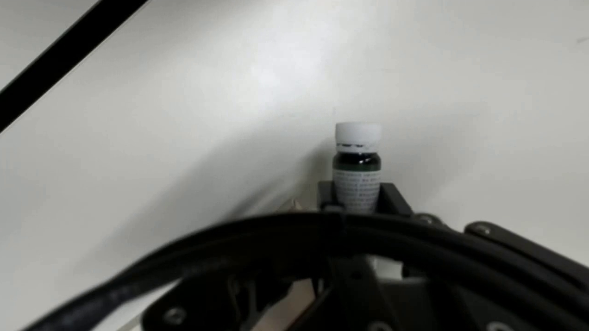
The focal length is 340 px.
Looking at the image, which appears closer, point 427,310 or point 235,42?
point 427,310

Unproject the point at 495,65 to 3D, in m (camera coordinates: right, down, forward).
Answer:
(0.140, -0.070, 0.236)

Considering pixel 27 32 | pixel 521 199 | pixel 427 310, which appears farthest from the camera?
pixel 521 199

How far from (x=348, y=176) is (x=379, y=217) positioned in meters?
0.029

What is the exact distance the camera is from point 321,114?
23.6cm

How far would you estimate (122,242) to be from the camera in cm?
24.2

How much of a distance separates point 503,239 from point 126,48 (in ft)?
0.769

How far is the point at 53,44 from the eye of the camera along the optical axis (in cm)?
22.1

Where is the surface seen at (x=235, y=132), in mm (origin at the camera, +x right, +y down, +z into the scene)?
(-41, -23, 235)

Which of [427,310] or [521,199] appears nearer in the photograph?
[427,310]

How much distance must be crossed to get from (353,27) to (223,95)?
0.099 metres

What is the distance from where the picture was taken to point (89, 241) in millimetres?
240

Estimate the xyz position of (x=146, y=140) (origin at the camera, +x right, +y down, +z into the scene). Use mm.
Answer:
(-101, -17, 233)

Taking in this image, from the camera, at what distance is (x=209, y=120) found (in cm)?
23.3

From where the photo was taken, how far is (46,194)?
0.234m

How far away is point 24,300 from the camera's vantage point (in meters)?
0.243

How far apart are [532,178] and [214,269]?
0.825 ft

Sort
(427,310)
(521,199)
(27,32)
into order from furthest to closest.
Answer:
(521,199)
(27,32)
(427,310)

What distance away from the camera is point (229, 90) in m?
0.231

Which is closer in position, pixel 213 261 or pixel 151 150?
pixel 213 261

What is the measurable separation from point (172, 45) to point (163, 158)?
76 mm

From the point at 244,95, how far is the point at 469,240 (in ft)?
0.547

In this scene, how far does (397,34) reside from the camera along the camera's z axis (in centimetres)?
23.0
